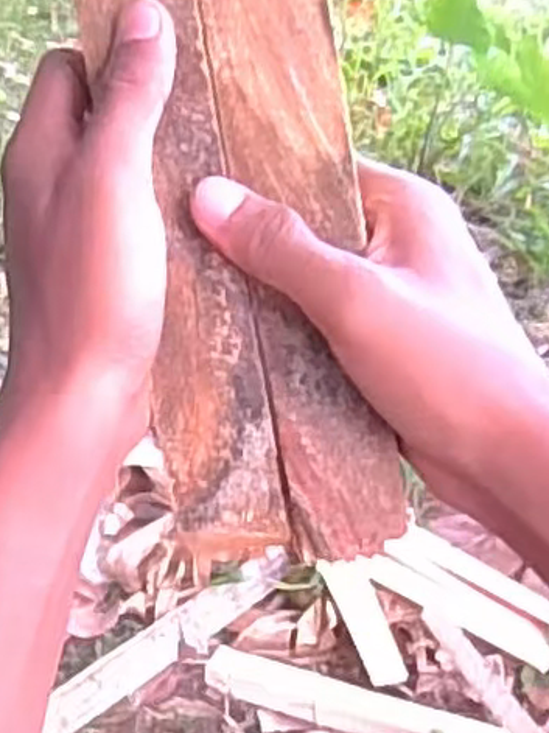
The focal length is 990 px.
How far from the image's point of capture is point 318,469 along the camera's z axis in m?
0.322

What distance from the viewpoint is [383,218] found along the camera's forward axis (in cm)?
31.7

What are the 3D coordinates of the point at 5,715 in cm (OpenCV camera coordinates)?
(-7.9, 10.2, 27.9)

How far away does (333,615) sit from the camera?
1.035 meters

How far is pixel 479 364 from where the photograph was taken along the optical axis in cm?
28.6

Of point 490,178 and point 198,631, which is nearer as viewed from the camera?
point 198,631

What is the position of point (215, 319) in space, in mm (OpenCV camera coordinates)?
(-19, -15, 315)

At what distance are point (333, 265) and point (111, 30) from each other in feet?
0.332

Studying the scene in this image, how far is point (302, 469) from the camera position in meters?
0.321

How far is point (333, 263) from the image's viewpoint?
28.9 cm

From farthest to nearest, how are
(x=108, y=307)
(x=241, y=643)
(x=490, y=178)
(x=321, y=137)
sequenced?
(x=490, y=178)
(x=241, y=643)
(x=321, y=137)
(x=108, y=307)

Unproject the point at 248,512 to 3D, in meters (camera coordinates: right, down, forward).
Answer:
(-0.009, 0.049, 0.327)

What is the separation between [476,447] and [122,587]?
84.2cm

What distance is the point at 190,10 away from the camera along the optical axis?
1.002ft

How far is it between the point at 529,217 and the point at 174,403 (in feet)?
4.527

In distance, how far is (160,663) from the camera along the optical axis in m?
0.998

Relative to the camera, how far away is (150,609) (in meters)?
1.061

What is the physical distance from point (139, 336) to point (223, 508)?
0.229 ft

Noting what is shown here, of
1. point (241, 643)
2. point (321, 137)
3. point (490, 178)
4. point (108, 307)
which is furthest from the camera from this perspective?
point (490, 178)

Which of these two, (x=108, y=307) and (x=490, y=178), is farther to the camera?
(x=490, y=178)

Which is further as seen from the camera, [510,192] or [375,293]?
[510,192]

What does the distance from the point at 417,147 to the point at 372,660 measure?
3.421 ft

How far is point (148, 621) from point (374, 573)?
24.7cm
